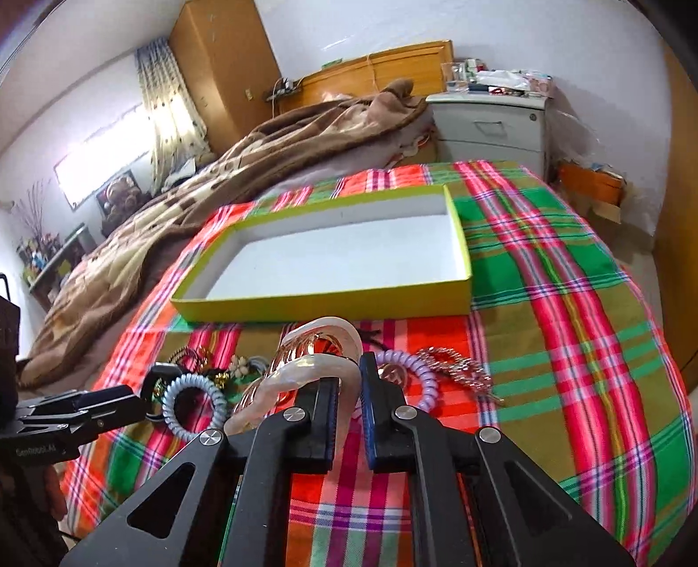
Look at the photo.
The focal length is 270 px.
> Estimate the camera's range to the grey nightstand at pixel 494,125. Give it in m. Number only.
0.650
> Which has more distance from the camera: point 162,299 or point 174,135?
point 174,135
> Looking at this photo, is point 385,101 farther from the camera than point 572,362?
Yes
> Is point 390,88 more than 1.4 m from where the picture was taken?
No
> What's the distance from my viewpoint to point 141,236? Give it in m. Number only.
0.767
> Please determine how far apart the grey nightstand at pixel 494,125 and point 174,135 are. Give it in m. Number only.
2.582
